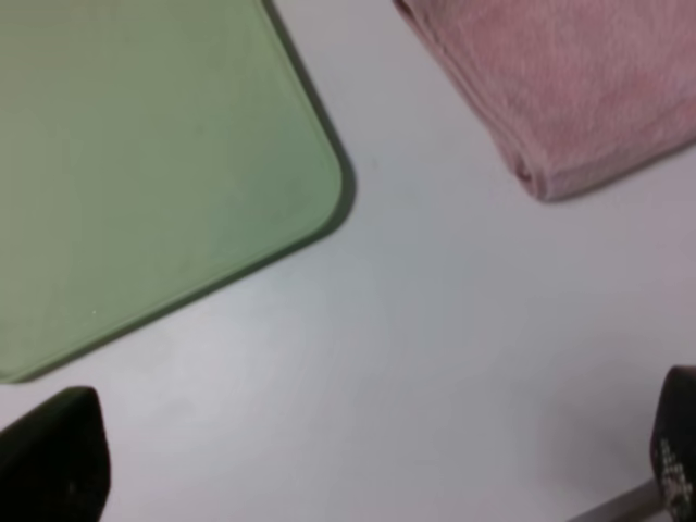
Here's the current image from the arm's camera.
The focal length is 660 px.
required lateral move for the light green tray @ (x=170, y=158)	left
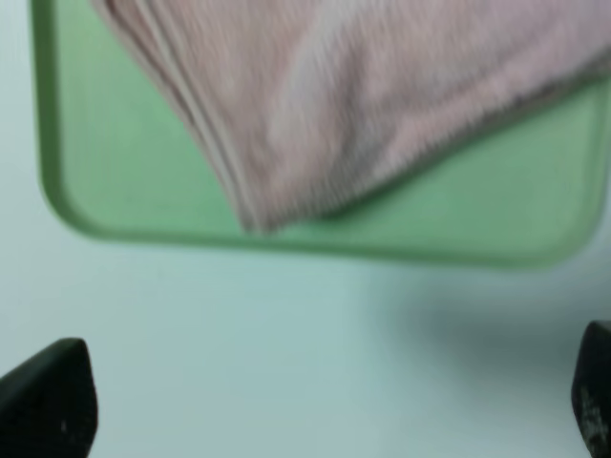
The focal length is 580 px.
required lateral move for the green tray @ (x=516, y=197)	right
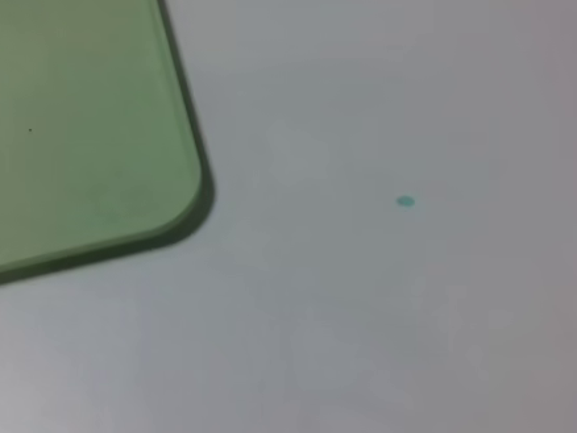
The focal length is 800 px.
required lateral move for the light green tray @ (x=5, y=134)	left
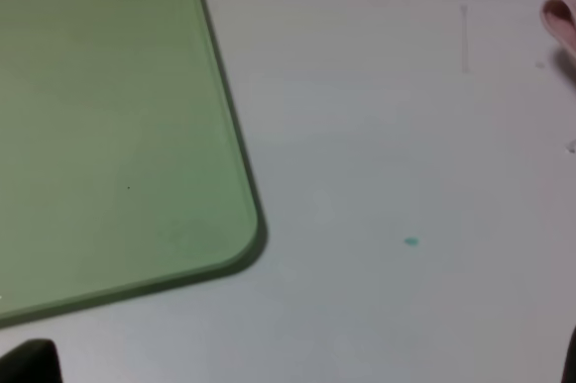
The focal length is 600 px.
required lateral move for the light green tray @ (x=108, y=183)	left
